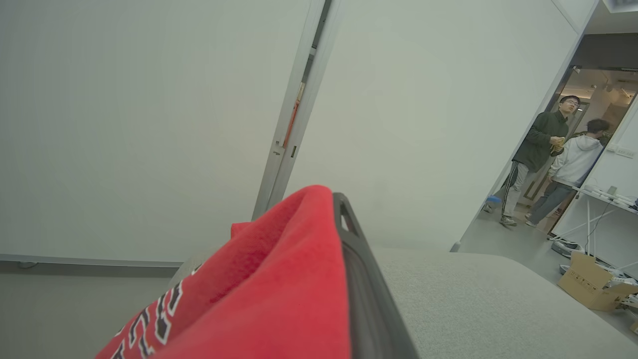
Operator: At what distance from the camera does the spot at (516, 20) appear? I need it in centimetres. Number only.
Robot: 77.2
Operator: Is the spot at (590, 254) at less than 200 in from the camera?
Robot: Yes.
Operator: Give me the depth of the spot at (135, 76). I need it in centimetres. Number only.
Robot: 51.1
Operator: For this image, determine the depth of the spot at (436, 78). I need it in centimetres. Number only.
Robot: 76.6
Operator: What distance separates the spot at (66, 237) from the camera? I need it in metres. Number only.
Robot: 0.591
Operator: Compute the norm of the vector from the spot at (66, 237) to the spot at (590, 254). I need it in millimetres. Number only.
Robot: 3907
